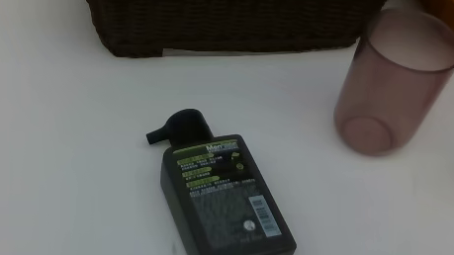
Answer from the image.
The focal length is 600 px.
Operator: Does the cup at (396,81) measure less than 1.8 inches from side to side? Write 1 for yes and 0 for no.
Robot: 0
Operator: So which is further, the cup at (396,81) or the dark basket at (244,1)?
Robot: The dark basket
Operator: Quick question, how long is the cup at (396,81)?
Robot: 11.3 centimetres
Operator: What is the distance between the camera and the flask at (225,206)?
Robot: 39.7 centimetres
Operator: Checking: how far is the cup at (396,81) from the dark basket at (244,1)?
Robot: 14.1 centimetres
